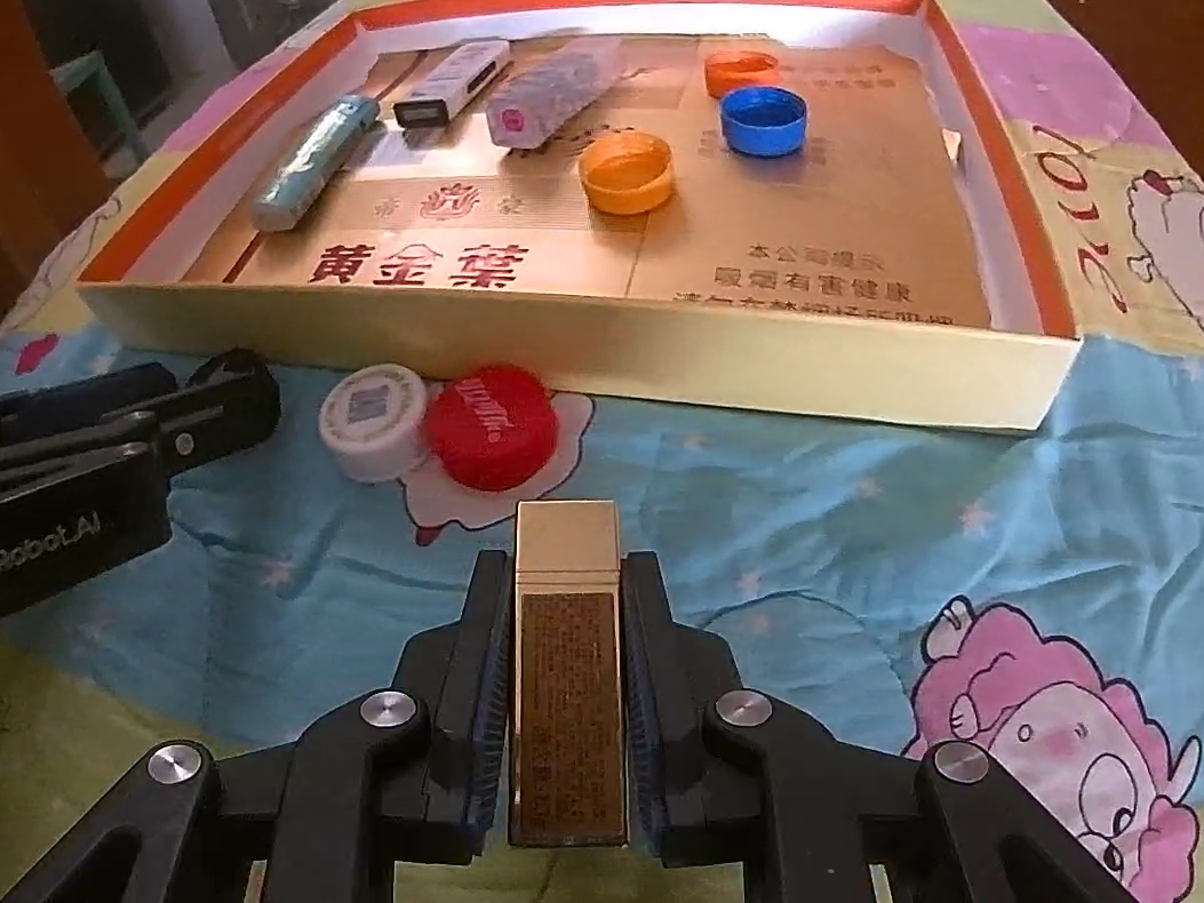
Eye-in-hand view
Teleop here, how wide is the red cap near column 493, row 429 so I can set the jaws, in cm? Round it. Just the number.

3

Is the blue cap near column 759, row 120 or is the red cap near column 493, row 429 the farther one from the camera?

blue cap

